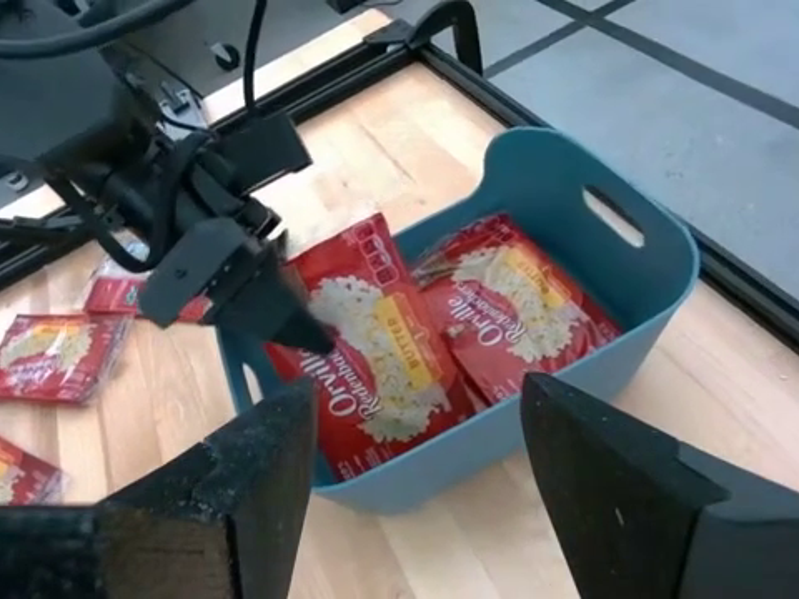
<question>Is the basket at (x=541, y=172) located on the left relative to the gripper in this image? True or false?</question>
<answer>false</answer>
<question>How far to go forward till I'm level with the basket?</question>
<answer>29.7 centimeters</answer>
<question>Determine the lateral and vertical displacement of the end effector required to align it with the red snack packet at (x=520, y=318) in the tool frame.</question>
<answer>right: 9.6 centimeters, down: 8.5 centimeters</answer>
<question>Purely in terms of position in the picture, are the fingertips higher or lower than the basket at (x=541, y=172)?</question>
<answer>lower</answer>
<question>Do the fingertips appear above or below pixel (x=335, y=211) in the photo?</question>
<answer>below</answer>
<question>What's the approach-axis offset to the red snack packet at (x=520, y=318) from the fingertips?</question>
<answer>24.9 centimeters</answer>
